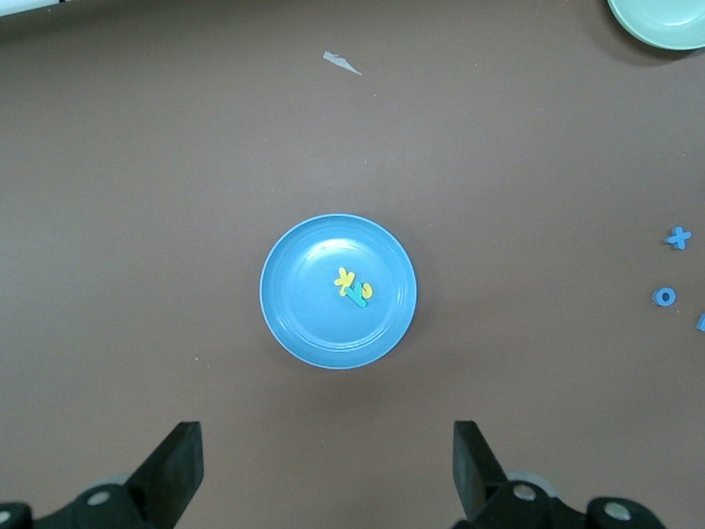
Would you say the end effector should go up or down, in its camera view, to point directly at the blue plate near (338, 280)?
Up.
Along the gripper's pointing direction, would the blue plate near (338, 280) lie beyond a 70 centimetres advance? (yes/no)
No.
